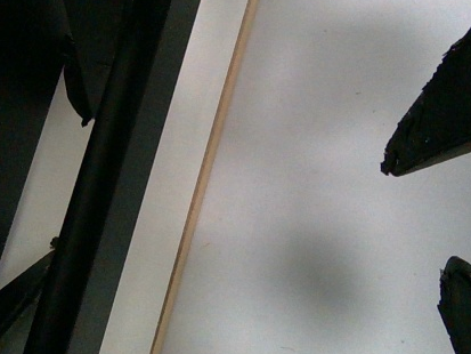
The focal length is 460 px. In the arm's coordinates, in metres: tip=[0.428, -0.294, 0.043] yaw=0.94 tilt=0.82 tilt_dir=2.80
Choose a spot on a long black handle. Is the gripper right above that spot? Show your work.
Long black handle: pixel (120, 162)
Spot straight below the gripper: (299, 264)
Error right in the picture ≈ -0.011 m
Error up in the picture ≈ 0.010 m
Picture right, in the arm's axes = (cos(yaw), sin(yaw)) = (cos(0.94), sin(0.94)) = (0.590, 0.808)
Picture up, in the arm's axes = (-sin(yaw), cos(yaw)) = (-0.808, 0.590)
Move = error right × picture right + error up × picture up = -0.011 × (0.590, 0.808) + 0.010 × (-0.808, 0.590) = (-0.015, -0.003) m
Target = tip + move = (0.428, -0.294) + (-0.015, -0.003) = (0.413, -0.297) m
Distance to move = √((-0.015)² + (-0.003)²) = 0.015 m
Lined up (within 0.02 m)? 0.015 < 0.02, so yes
